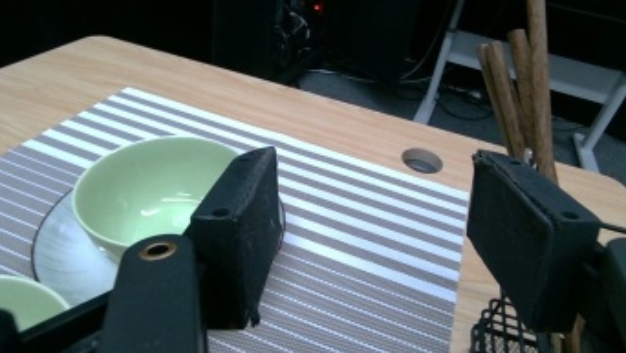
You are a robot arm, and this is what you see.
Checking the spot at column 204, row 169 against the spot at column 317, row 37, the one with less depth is the spot at column 204, row 169.
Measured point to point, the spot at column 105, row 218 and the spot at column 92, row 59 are 0.384m apart.
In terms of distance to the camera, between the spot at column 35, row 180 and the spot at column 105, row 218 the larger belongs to the spot at column 35, row 180.
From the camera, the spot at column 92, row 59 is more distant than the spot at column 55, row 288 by 0.308m.
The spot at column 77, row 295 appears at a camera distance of 0.285m.
